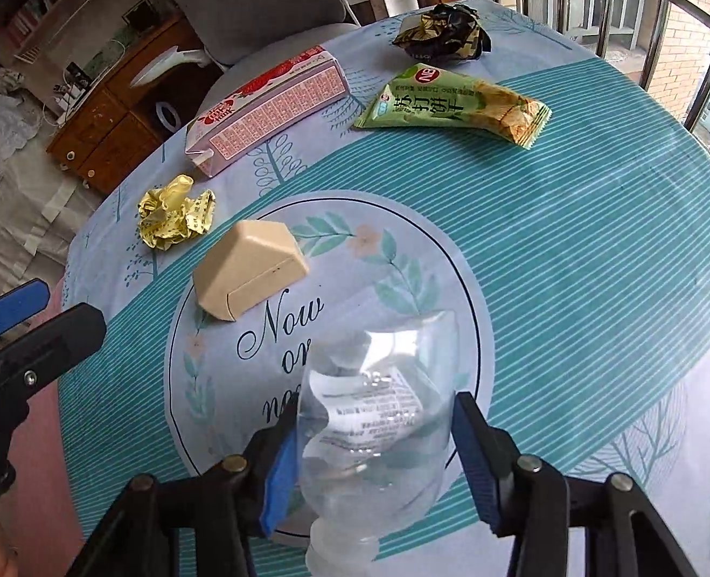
Q1. How far back from the lens is the green biscuit packet at (450, 104)?
A1. around 191 mm

Q2. depth check: the desk at (623, 244) beyond the crumpled dark wrapper at (445, 32)?
A2. no

Q3. How far does the camera sit from the small beige box at (248, 274)?
A3. around 165 mm

Q4. How far away does the crumpled yellow wrapper at (178, 212) sit from the point where this was shot?
A4. around 207 mm

